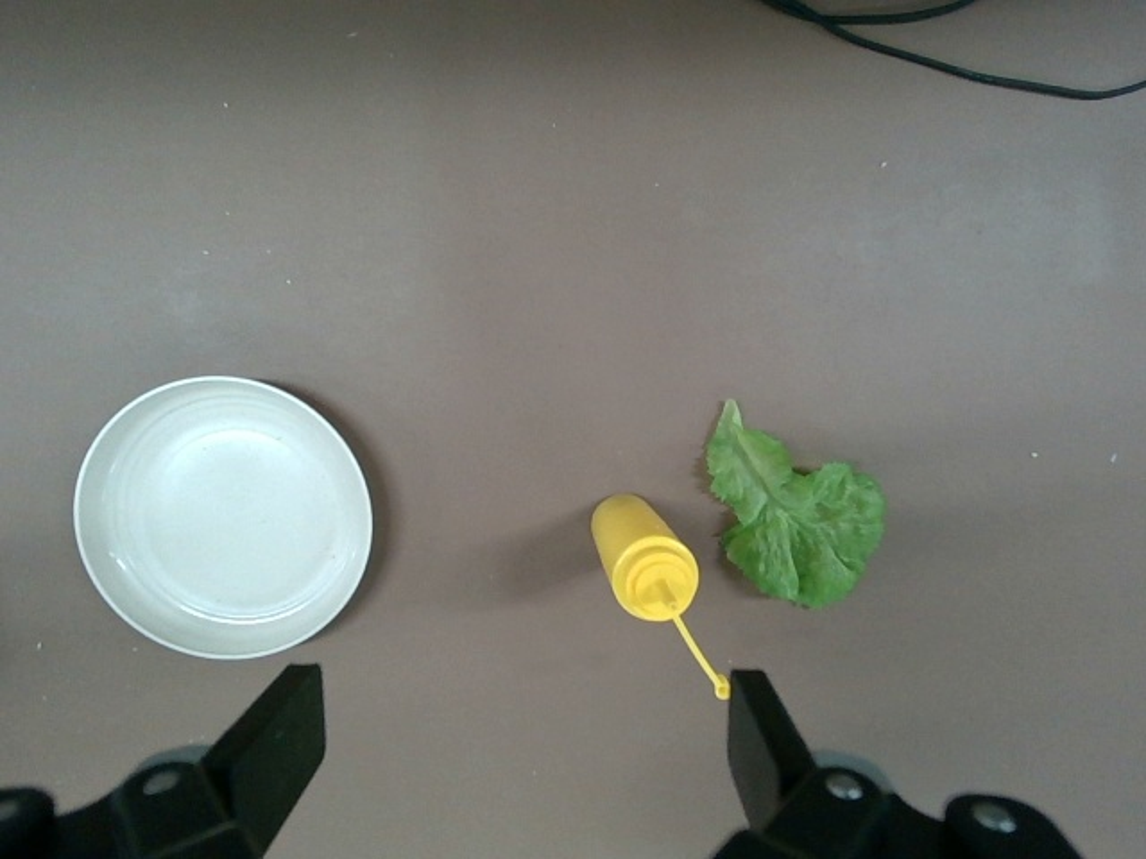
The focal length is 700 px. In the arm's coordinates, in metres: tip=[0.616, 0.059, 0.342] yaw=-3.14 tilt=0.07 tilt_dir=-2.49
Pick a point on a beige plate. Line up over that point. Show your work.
Beige plate: at (224, 516)
Going straight down, the gripper lands at: (533, 478)
Gap right in the image: about -0.220 m
Gap up in the image: about -0.022 m
Image right, in the arm's axes = (cos(yaw), sin(yaw)) = (cos(-3.14), sin(-3.14)) = (-1.000, -0.002)
Image up, in the arm's axes = (-sin(yaw), cos(yaw)) = (0.002, -1.000)
Move = gap right * image right + gap up * image up = -0.220 * (-1.000, -0.002) + (-0.022) * (0.002, -1.000) = (0.220, 0.022) m
Target = tip + move = (0.616, 0.059) + (0.220, 0.022) = (0.836, 0.081) m
Length of the move = sqrt(0.220^2 + 0.022^2) = 0.221 m
Lined up to begin with (within 0.02 m)? 0.221 >= 0.02, so no
